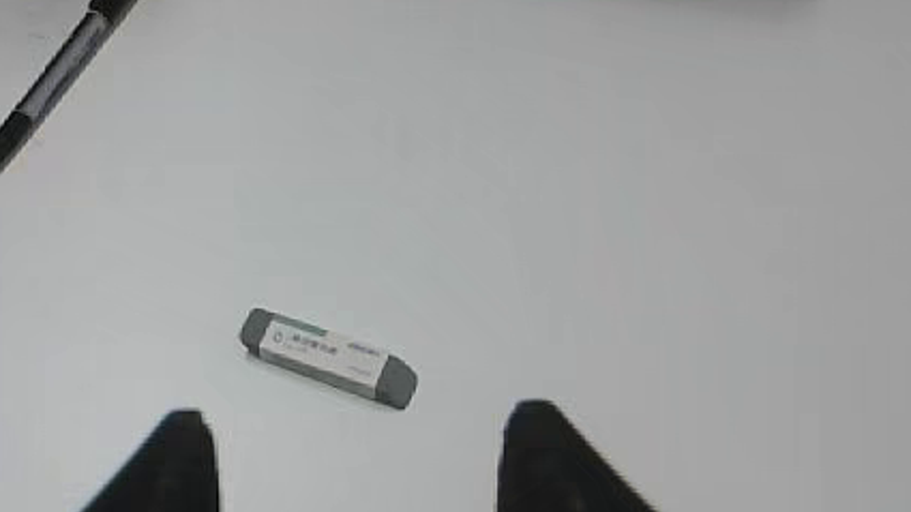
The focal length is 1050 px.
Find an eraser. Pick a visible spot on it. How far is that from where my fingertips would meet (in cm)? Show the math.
Where the fingertips would meet: at (365, 491), depth ≈ 12.1 cm
Eraser: at (331, 354), depth ≈ 35.8 cm
Ahead = object depth - fingertip depth = 35.8 - 12.1 = 23.7 cm
Right of the fingertips ≈ -1.4 cm
Down from the fingertips ≈ 0.3 cm
Total distance = √(ahead² + right² + down²) = √(23.7² + (-1.4)² + 0.3²) = 23.7 cm
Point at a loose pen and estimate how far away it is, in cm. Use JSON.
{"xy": [73, 58], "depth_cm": 43.4}
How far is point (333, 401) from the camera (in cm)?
35.7
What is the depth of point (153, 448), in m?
0.106
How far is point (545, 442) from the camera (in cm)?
10.7
